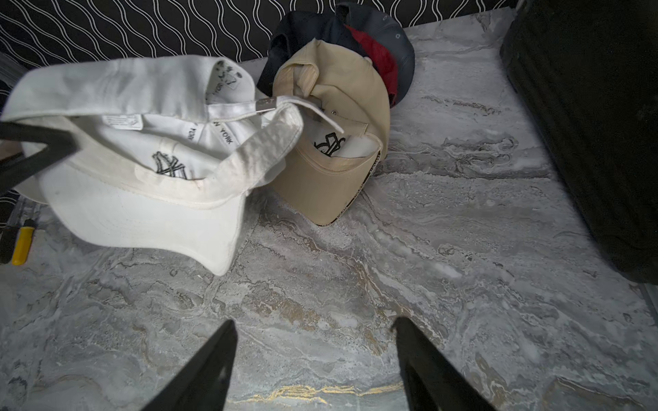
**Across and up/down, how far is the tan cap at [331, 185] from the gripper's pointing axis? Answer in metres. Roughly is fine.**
Right 0.02 metres and down 0.05 metres

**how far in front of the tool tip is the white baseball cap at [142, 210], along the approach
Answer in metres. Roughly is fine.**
Approx. 0.15 metres

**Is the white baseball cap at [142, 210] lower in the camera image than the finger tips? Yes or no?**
No

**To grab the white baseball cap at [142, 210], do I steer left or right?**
Left

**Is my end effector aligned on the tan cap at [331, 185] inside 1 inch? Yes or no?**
No

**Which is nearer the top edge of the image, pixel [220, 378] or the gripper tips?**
The gripper tips

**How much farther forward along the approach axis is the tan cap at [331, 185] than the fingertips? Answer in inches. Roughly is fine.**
Approx. 10 inches

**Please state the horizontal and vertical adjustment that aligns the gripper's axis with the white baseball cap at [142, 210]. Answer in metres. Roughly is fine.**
Left 0.19 metres and down 0.03 metres

